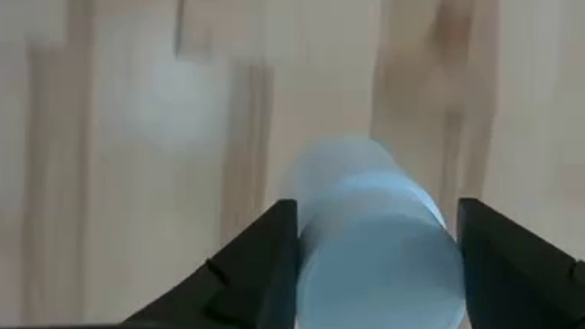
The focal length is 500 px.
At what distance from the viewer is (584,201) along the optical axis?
23.1cm

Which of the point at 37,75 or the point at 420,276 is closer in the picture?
the point at 420,276

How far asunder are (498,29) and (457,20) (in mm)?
20

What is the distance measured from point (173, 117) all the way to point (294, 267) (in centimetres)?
13.7

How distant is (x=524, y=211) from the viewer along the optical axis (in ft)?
0.75

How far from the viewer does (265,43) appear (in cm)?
21.5

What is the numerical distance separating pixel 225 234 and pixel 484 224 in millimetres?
149

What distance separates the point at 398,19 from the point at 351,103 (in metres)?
0.04

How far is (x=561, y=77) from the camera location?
224 mm

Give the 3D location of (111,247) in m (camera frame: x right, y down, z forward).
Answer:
(-0.076, 0.035, 0.220)

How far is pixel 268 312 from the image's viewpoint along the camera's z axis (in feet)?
0.23

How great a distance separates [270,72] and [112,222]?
0.09 metres

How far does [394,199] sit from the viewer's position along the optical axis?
0.10 metres

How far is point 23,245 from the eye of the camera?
0.716ft

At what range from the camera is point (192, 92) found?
215mm

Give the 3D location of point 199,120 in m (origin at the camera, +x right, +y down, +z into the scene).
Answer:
(-0.039, -0.019, 0.217)

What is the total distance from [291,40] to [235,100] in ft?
0.12

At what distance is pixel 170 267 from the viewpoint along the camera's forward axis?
0.22 meters

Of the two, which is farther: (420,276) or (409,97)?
(409,97)

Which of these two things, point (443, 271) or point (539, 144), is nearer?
point (443, 271)

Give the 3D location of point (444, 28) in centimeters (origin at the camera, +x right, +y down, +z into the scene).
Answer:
(6.9, -6.2, 21.8)
